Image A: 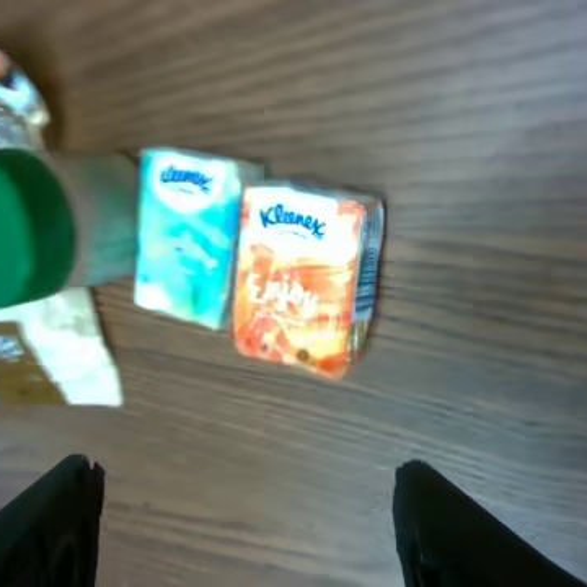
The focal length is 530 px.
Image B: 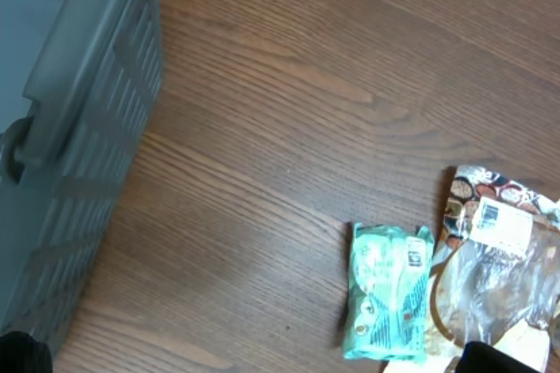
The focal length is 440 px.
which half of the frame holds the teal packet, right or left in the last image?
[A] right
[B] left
A
